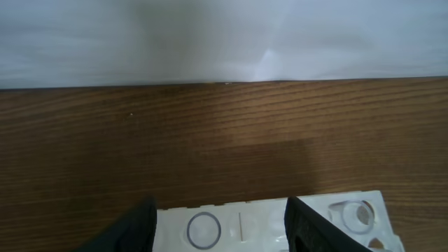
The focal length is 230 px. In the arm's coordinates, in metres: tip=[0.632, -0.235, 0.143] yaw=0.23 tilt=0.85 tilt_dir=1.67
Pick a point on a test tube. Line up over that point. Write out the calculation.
Test tube: pixel (204, 229)
Where the gripper would land: (212, 212)
Offset right in the picture ≈ -0.004 m
Offset up in the picture ≈ -0.010 m
Picture right, in the arm's axes = (cos(yaw), sin(yaw)) = (cos(0.23), sin(0.23)) = (0.974, 0.228)
Picture up, in the arm's axes = (-sin(yaw), cos(yaw)) = (-0.228, 0.974)
Move = offset right × picture right + offset up × picture up = -0.004 × (0.974, 0.228) + (-0.010) × (-0.228, 0.974) = (-0.002, -0.011) m
Target = tip + move = (0.632, -0.235) + (-0.002, -0.011) = (0.630, -0.246) m
Length of the move = √((-0.002)² + (-0.011)²) = 0.011 m
Lined up already (within 0.02 m)? 0.011 < 0.02, so yes
